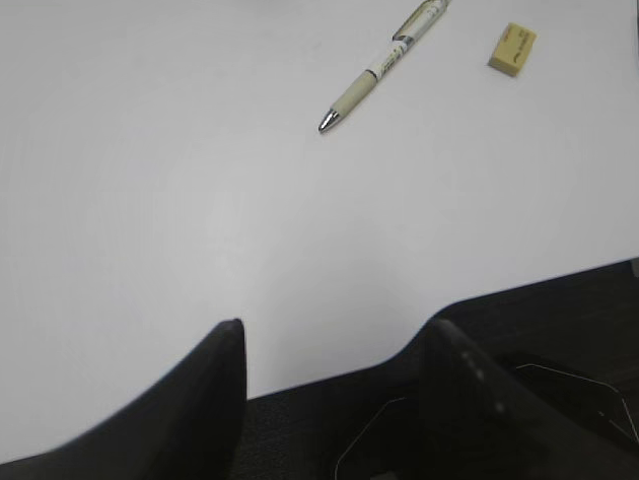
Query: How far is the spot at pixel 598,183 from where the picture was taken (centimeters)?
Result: 33.1 cm
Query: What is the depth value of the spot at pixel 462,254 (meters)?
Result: 0.317 m
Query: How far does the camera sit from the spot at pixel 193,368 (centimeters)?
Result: 9.3 cm
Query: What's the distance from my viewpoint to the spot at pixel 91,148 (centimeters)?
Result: 32.7 cm
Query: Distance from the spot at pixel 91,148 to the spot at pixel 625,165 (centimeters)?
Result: 35.4 cm
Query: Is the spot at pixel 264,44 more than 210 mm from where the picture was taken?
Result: yes
